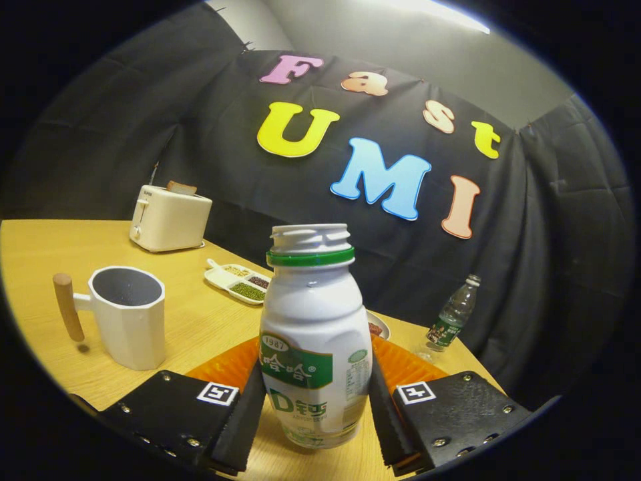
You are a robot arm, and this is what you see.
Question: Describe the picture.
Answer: A gripper holds a white plastic bottle over a wooden table with a mug, a toaster, a divided dish and another bottle, in front of a black curtain with colorful letters.

Question: Compute the depth of the point @ (404, 364) in camera coordinates. In cm, please.
Answer: Approximately 9 centimetres

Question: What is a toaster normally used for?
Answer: It is used to brown slices of bread with heat.

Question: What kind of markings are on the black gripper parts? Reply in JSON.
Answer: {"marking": "square black-and-white fiducial tags"}

